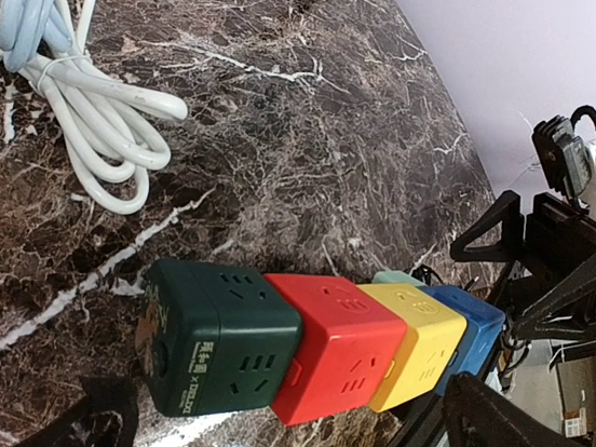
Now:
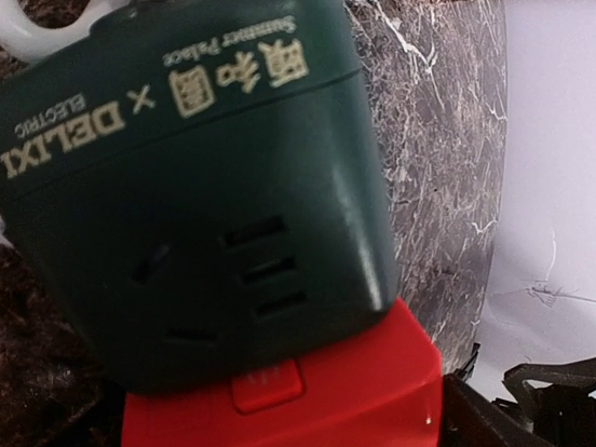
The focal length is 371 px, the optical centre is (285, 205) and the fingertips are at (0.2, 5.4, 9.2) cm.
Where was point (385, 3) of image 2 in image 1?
[261, 63]
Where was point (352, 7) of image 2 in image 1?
[240, 85]
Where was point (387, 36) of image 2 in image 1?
[273, 82]
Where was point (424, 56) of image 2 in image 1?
[310, 71]
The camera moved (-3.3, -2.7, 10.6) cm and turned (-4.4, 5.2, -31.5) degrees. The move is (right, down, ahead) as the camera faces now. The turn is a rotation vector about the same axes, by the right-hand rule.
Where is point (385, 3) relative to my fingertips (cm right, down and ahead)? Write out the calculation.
Same point in image 1: (261, 63)
Lens distortion: too large to triangulate
Estimated depth ≈ 19.3 cm
Right of the camera ≈ 6.0 cm
Down from the camera ≈ -12.0 cm
From the fingertips = (right, down, depth) - fingertips = (6.0, -12.0, 19.3) - (0.2, 5.4, 9.2) = (5.8, -17.4, 10.1) cm
If I closed now, would that point be between the fingertips? no
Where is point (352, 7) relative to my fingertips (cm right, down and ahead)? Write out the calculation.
Same point in image 1: (240, 85)
Lens distortion: too large to triangulate
Estimated depth ≈ 16.8 cm
Right of the camera ≈ 3.4 cm
Down from the camera ≈ -10.1 cm
From the fingertips = (right, down, depth) - fingertips = (3.4, -10.1, 16.8) - (0.2, 5.4, 9.2) = (3.2, -15.5, 7.6) cm
If I closed now, would that point be between the fingertips? no
